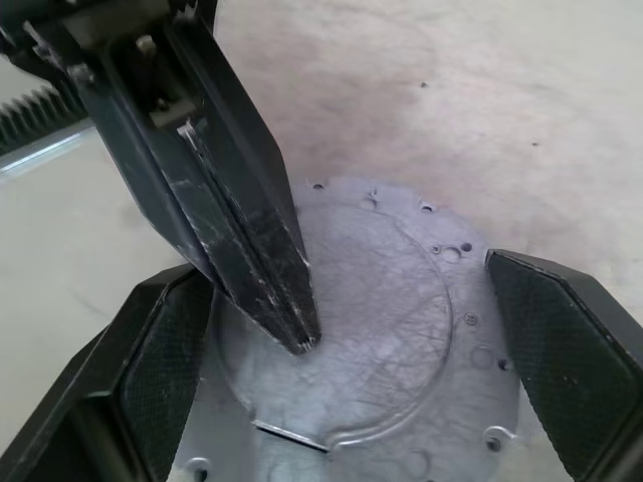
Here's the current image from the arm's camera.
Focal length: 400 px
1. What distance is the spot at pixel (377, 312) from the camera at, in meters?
0.093 meters
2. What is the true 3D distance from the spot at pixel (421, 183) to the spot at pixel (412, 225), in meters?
0.043 meters
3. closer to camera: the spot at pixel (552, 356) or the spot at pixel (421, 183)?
the spot at pixel (552, 356)
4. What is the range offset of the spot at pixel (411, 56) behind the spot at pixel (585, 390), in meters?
0.120 meters
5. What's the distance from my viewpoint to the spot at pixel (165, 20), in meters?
0.084 meters
